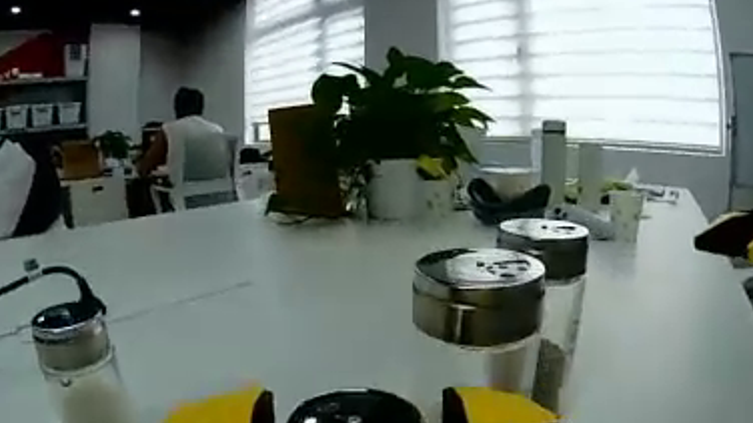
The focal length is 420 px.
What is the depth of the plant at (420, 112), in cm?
88.4
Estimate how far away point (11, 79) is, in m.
3.191
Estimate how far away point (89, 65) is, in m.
3.946
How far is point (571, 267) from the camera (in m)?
0.198
